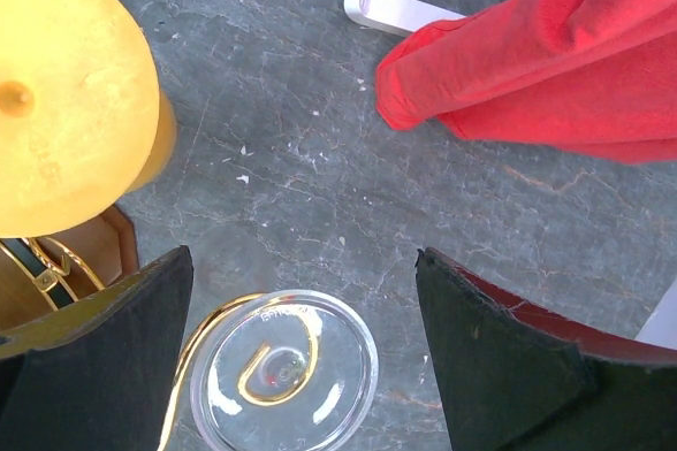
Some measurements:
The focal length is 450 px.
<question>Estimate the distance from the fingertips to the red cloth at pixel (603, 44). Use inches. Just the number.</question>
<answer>6.7</answer>
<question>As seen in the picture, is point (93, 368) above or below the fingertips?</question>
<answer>below</answer>
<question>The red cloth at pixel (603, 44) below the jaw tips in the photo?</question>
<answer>no</answer>
